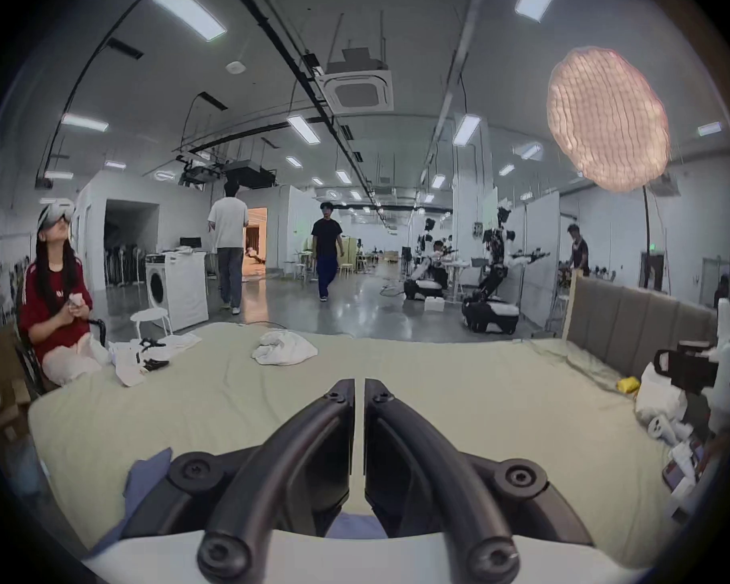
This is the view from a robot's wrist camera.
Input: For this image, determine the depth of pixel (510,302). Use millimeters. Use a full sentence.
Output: In camera coordinates, pixel (510,302) has a depth of 3418 millimeters.
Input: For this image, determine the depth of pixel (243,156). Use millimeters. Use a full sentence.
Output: In camera coordinates, pixel (243,156) has a depth of 5621 millimeters.
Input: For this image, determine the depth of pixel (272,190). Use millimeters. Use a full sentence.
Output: In camera coordinates, pixel (272,190) has a depth of 6380 millimeters.
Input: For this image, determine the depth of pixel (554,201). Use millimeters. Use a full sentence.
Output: In camera coordinates, pixel (554,201) has a depth of 1959 millimeters.
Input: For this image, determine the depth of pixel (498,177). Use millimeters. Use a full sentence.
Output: In camera coordinates, pixel (498,177) has a depth of 5590 millimeters.
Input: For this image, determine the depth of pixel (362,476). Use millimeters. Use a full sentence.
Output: In camera coordinates, pixel (362,476) has a depth of 326 millimeters.
